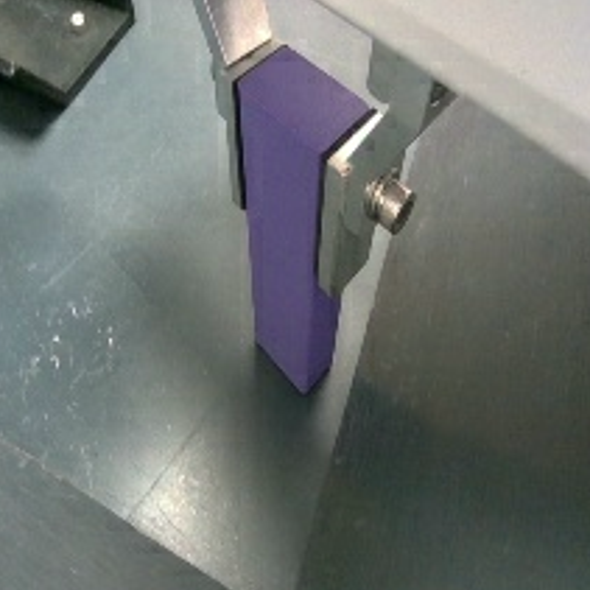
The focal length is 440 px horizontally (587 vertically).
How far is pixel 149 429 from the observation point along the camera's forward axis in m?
0.180

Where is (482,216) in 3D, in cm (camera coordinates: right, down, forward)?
(7.7, -2.4, 18.2)

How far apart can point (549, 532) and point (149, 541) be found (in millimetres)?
124

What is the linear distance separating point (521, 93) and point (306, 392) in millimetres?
140

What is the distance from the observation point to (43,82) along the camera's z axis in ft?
0.795

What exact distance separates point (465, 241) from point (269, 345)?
0.289 feet

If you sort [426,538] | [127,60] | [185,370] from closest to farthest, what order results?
[426,538] < [185,370] < [127,60]

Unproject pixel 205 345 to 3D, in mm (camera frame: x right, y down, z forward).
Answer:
(-41, 17, 199)

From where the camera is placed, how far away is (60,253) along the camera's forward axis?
216 mm

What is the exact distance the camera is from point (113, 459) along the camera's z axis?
173 millimetres

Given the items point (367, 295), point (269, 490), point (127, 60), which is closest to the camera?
point (269, 490)

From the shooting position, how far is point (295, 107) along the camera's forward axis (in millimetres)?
128

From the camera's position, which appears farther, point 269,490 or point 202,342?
point 202,342

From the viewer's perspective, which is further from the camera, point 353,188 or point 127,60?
point 127,60

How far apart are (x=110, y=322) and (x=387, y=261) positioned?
0.134m

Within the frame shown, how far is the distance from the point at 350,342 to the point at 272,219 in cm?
7.3

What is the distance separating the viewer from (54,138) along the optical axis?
0.824ft

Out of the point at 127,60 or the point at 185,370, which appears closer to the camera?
the point at 185,370

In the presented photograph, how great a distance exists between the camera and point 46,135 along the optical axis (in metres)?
0.251

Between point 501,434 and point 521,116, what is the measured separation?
8.1cm

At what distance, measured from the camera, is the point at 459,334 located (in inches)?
6.18

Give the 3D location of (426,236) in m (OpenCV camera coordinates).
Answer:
(0.060, -0.020, 0.202)

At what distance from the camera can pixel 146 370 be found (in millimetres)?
191
